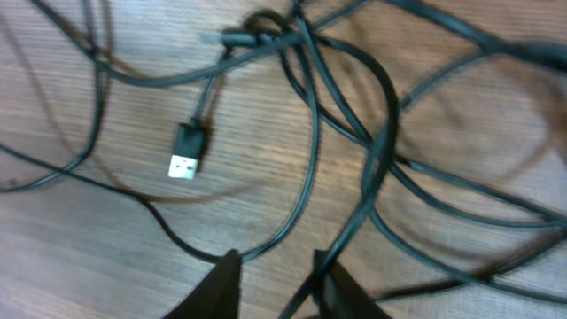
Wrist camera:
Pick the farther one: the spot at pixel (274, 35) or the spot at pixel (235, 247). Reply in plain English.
The spot at pixel (235, 247) is more distant.
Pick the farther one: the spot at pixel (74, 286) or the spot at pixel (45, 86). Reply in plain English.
The spot at pixel (74, 286) is more distant.
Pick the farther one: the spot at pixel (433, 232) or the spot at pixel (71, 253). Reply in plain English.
The spot at pixel (71, 253) is more distant.
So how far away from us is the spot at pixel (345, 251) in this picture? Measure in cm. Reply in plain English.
Looks like 14.5cm.
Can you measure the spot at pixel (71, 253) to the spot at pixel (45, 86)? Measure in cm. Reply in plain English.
My estimate is 11.3cm.
